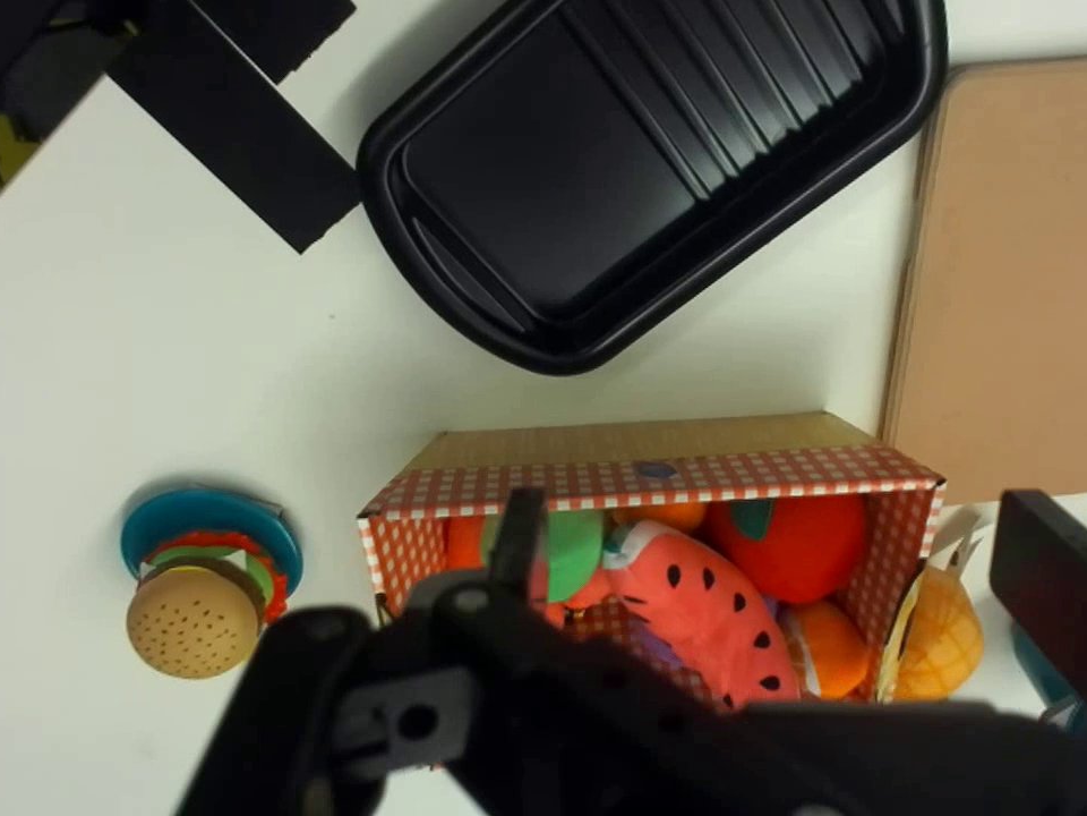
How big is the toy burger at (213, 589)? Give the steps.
True span ≈ 10.1 cm
Edges: (207, 488), (219, 674)
Apparent span = √((219 - 207)² + (674 - 488)²) = 186 px
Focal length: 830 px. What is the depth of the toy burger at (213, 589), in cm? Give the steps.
Distance from the camera = focal length × true span / apparent span = 830 × 10.1 / 186 = 45.1 cm
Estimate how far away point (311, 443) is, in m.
0.460
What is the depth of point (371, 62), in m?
0.363
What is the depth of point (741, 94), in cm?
38.3
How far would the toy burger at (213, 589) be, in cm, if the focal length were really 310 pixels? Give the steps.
Distance from the camera = focal length × true span / apparent span = 310 × 10.1 / 186 = 16.8 cm
